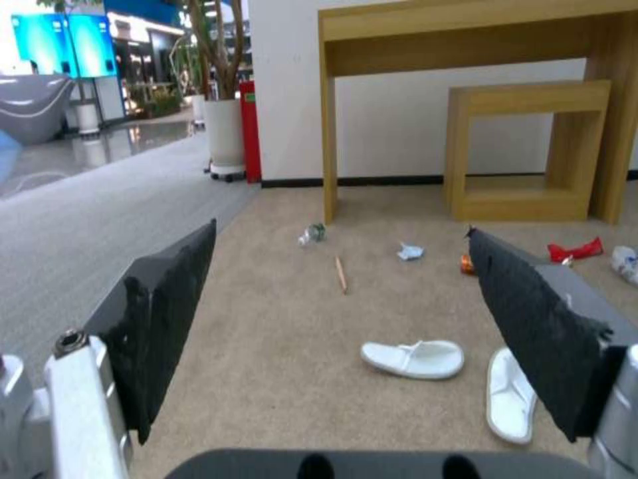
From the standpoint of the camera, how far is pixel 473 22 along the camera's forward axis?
4.346 ft

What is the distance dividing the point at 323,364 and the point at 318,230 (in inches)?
26.66

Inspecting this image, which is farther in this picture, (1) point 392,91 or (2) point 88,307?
(1) point 392,91

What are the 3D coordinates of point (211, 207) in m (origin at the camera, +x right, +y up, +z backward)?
(-0.684, 0.162, -1.992)

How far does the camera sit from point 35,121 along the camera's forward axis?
17.704ft

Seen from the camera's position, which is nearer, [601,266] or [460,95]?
[601,266]

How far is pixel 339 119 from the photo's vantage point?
2088 mm

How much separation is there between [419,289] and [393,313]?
5.99 inches

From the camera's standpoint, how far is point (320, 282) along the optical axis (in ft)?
3.880

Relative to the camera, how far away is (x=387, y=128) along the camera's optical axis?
2056 mm

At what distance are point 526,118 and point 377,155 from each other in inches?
34.54

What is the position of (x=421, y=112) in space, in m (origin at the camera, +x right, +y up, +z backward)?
(0.618, 0.604, -2.005)

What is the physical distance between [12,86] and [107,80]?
5.428 ft

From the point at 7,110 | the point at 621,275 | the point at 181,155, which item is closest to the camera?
the point at 621,275

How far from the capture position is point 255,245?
4.891 feet

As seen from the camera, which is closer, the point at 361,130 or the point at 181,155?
the point at 361,130

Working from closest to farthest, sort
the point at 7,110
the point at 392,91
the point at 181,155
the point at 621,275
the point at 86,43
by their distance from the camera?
1. the point at 621,275
2. the point at 392,91
3. the point at 181,155
4. the point at 7,110
5. the point at 86,43

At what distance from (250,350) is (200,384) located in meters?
0.148

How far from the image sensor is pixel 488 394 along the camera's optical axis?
0.719m

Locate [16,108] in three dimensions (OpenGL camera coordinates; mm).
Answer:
(-4983, 1632, -5174)

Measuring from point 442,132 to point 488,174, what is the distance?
1.142ft

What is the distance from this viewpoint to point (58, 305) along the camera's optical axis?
46.05 inches

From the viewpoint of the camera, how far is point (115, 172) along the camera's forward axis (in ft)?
10.059
